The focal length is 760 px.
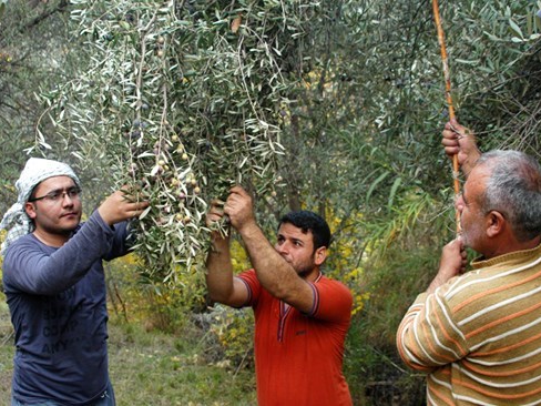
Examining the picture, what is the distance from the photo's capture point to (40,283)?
272 centimetres

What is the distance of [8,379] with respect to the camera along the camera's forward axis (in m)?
7.09

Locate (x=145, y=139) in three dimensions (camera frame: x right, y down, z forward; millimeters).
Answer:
(-378, -193, 2311)

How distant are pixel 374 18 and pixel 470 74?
34.4 inches

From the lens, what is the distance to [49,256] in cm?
277

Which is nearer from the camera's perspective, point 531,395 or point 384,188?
point 531,395

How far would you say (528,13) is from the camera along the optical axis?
2242mm

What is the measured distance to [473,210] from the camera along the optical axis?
2.27m

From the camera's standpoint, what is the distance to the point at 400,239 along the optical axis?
5544mm

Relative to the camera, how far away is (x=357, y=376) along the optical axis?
6.06m

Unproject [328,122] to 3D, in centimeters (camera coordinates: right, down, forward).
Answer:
(38, -52, 494)

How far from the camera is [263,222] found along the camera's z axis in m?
5.75

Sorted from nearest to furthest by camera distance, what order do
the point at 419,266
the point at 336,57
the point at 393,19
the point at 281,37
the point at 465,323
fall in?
the point at 465,323 < the point at 281,37 < the point at 393,19 < the point at 336,57 < the point at 419,266

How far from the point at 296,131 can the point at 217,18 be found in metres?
2.75

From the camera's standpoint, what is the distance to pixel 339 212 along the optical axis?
578 cm

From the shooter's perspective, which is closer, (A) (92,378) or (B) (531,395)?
(B) (531,395)

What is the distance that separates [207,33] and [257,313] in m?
1.35

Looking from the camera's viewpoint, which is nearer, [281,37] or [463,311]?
[463,311]

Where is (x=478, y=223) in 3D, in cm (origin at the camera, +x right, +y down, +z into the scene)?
(62, 6, 227)

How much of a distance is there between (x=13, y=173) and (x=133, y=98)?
372 centimetres

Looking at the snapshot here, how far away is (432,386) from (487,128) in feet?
3.30

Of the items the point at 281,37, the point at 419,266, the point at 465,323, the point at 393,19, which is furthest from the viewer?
the point at 419,266

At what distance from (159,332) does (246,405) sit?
2.82 metres
